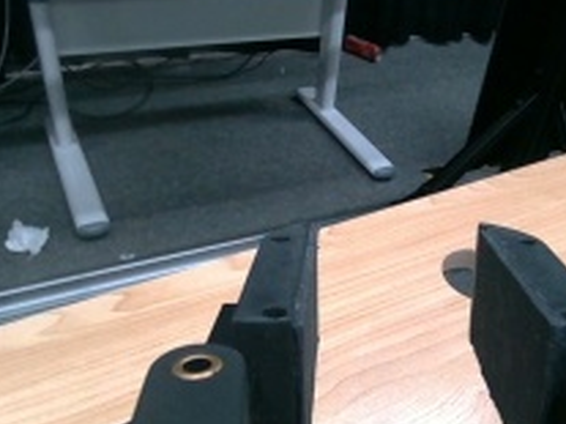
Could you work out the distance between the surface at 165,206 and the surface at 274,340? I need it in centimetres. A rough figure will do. Roughly 137 cm.
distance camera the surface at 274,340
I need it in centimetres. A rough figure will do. Roughly 8 cm from the viewpoint.
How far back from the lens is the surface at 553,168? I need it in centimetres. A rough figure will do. 51 cm.
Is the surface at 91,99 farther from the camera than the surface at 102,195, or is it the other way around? I think the surface at 91,99.
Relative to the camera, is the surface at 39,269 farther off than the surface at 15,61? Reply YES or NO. NO
